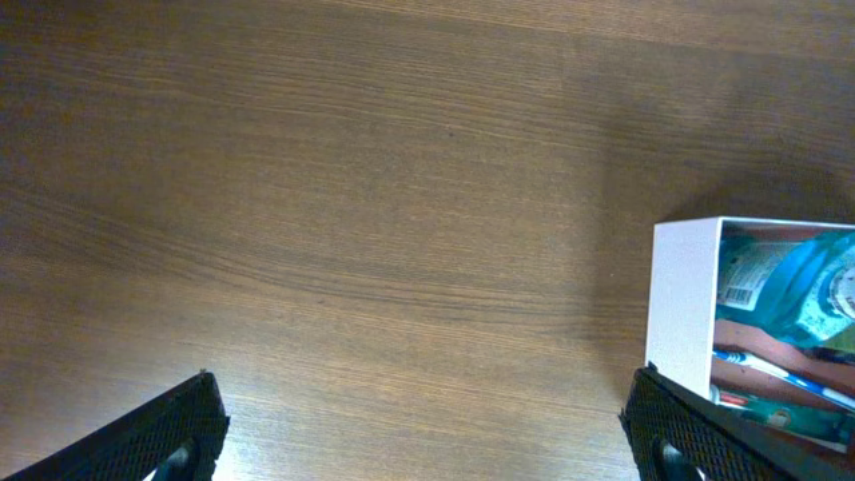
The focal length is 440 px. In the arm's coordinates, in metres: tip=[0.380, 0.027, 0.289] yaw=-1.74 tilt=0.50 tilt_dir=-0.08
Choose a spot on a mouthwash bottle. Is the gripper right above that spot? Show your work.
Mouthwash bottle: at (784, 279)
Where the gripper would land: (444, 293)
Offset right in the picture ≈ 0.218 m
Offset up in the picture ≈ 0.019 m
Picture right, in the arm's axes = (cos(yaw), sin(yaw)) = (cos(-1.74), sin(-1.74)) = (-0.168, -0.986)
Picture up, in the arm's axes = (-sin(yaw), cos(yaw)) = (0.986, -0.168)
Move = offset right × picture right + offset up × picture up = 0.218 × (-0.168, -0.986) + 0.019 × (0.986, -0.168) = (-0.018, -0.218) m
Goal = tip + move = (0.380, 0.027) + (-0.018, -0.218) = (0.362, -0.191) m
Length of the move = √((-0.018)² + (-0.218)²) = 0.219 m
Lined up (within 0.02 m)? 0.219 ≥ 0.02, so no
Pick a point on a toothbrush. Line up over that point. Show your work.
Toothbrush: at (746, 360)
Where the gripper would land: (444, 293)
Offset right in the picture ≈ 0.263 m
Offset up in the picture ≈ -0.055 m
Picture right, in the arm's axes = (cos(yaw), sin(yaw)) = (cos(-1.74), sin(-1.74)) = (-0.168, -0.986)
Picture up, in the arm's axes = (-sin(yaw), cos(yaw)) = (0.986, -0.168)
Move = offset right × picture right + offset up × picture up = 0.263 × (-0.168, -0.986) + (-0.055) × (0.986, -0.168) = (-0.098, -0.250) m
Goal = tip + move = (0.380, 0.027) + (-0.098, -0.250) = (0.282, -0.223) m
Length of the move = √((-0.098)² + (-0.250)²) = 0.269 m
Lined up to begin with (within 0.02 m)? 0.269 ≥ 0.02, so no
